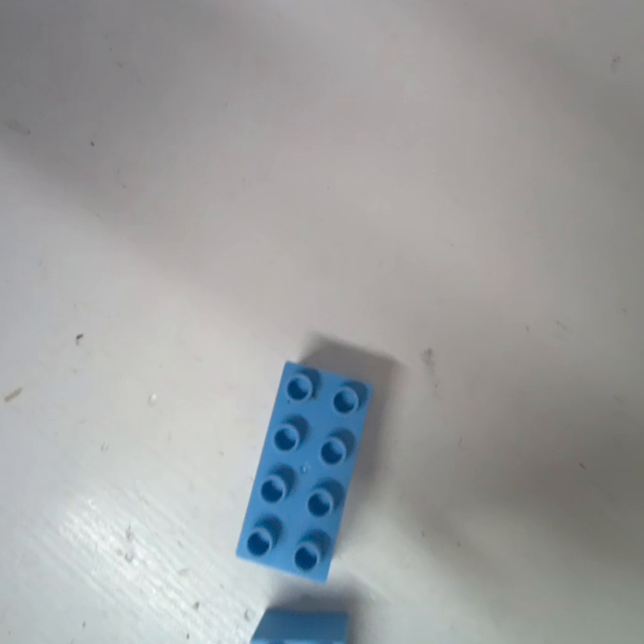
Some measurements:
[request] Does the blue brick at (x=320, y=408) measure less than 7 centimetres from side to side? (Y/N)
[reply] Y
